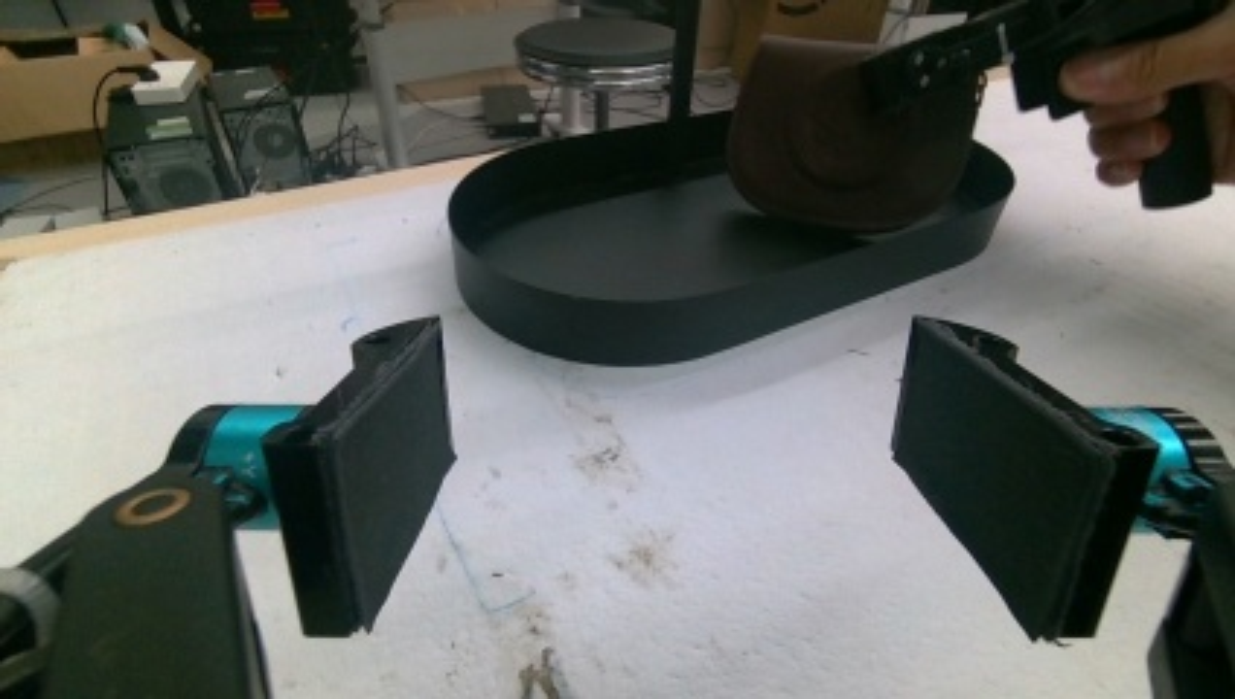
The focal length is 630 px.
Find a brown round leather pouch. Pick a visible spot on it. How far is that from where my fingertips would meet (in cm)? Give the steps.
Where the fingertips would meet: pixel (671, 391), depth ≈ 11.4 cm
Brown round leather pouch: pixel (846, 167), depth ≈ 29.2 cm
Ahead = object depth − fingertip depth = 29.2 − 11.4 = 17.8 cm
Right of the fingertips ≈ 9.6 cm
Down from the fingertips ≈ -9.2 cm
Distance = √(ahead² + right² + down²) = √(17.8² + 9.6² + (-9.2)²) = 22.2 cm
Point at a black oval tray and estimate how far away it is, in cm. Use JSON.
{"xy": [627, 269], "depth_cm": 29.2}
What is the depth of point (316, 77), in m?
2.320
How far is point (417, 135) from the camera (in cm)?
212.5
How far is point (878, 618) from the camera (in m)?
0.164
